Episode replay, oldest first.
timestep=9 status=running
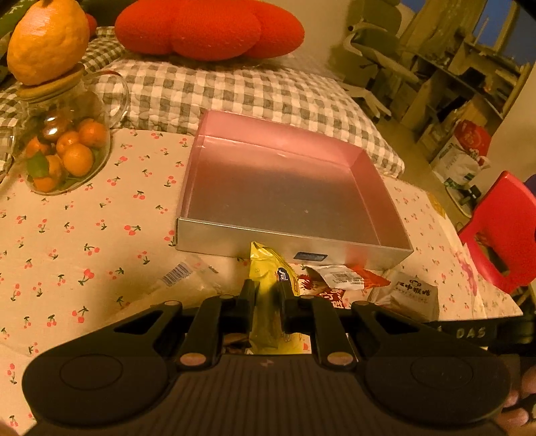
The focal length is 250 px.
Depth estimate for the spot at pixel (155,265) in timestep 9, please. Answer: 20.7cm
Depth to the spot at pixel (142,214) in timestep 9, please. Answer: 23.4cm
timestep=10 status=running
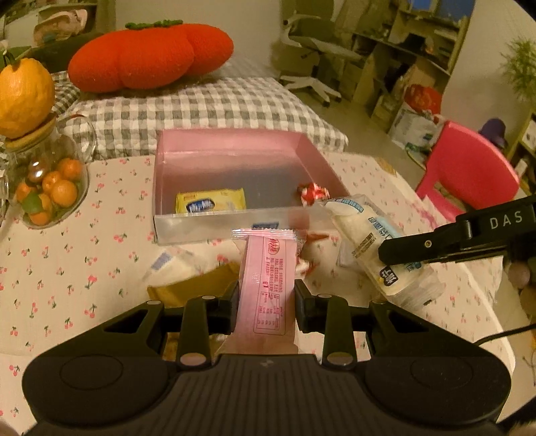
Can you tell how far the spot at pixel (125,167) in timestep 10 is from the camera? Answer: 34.3cm
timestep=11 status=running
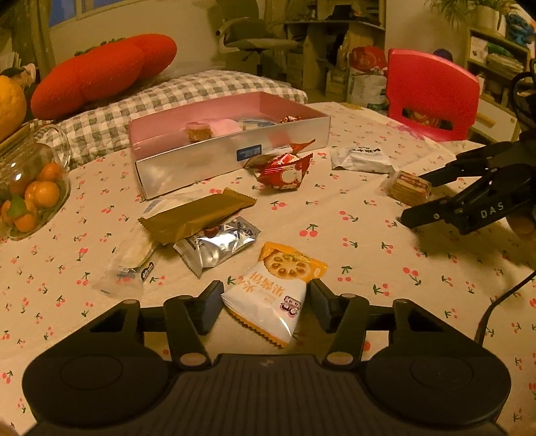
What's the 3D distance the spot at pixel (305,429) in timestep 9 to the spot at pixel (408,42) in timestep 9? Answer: 254.7cm
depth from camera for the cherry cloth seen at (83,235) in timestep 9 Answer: 19.9cm
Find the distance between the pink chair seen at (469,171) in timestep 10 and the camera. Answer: 47.9cm
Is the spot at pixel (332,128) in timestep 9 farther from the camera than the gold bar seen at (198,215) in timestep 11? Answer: yes
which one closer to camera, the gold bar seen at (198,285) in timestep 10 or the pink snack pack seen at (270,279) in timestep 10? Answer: the pink snack pack
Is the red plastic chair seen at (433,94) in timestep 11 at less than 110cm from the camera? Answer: yes
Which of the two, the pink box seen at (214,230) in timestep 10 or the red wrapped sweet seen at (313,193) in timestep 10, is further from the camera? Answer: the red wrapped sweet
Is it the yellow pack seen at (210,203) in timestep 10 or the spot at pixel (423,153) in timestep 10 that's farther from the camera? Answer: the spot at pixel (423,153) in timestep 10
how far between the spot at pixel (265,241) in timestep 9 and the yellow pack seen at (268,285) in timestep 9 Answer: 7.0cm
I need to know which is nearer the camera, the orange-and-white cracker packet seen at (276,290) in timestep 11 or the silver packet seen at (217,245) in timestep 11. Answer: the orange-and-white cracker packet
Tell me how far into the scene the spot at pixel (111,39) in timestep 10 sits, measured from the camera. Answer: 28.3cm
